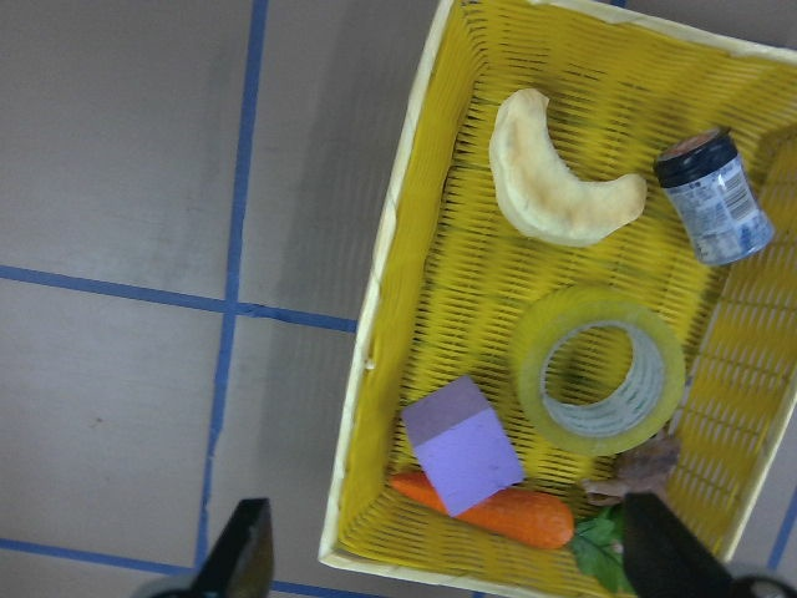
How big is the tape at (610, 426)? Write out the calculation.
Physical size ≈ 11.2 cm
Edges: (516, 388), (682, 349)
Apparent size = √((682 − 516)² + (388 − 349)²) = 171 px
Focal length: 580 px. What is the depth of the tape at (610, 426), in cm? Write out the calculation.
Distance from the camera = focal length × physical size ÷ apparent size = 580 × 11.2 ÷ 171 = 38.0 cm
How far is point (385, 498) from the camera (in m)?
0.443
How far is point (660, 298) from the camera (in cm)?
42.7
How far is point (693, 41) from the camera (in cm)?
33.5
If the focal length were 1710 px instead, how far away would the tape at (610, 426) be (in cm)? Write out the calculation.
Distance from the camera = focal length × physical size ÷ apparent size = 1710 × 11.2 ÷ 171 = 112.0 cm
